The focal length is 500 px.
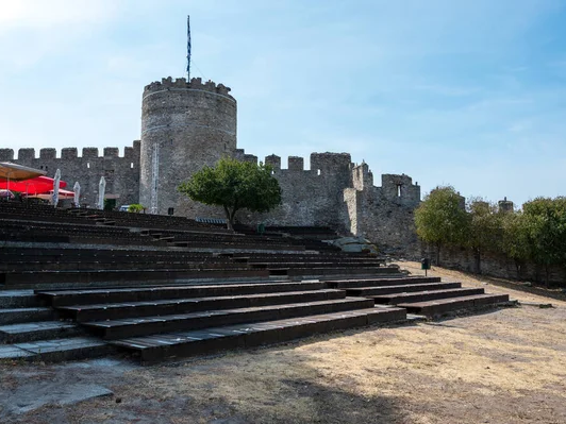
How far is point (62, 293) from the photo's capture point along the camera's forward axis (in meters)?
7.04

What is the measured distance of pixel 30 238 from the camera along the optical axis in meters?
10.6

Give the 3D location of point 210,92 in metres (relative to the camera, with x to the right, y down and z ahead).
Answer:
(-4.68, -7.66, 32.04)

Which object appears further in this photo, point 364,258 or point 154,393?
point 364,258

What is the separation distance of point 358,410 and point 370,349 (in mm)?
3099

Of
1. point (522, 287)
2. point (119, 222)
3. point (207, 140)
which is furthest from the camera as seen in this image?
point (207, 140)

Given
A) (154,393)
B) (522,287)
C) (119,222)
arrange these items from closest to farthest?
(154,393) → (119,222) → (522,287)

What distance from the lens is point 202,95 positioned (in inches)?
1250

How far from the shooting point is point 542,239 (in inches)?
1101

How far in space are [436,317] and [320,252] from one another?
380 inches

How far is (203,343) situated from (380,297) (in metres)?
6.55

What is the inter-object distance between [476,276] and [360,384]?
23.0 meters

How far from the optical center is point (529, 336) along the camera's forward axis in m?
9.68

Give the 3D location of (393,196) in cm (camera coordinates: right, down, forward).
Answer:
(678, -98, 3076)

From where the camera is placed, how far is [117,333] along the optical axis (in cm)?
625

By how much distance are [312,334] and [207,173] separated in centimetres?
1962

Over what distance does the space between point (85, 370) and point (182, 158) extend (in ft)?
88.5

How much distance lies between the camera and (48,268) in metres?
8.39

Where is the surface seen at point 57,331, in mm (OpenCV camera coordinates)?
(-2799, 1482, 6195)

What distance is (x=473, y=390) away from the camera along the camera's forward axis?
535 centimetres

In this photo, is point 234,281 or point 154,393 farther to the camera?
point 234,281

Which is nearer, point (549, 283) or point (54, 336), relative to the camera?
point (54, 336)

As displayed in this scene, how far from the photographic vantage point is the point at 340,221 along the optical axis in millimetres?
33079
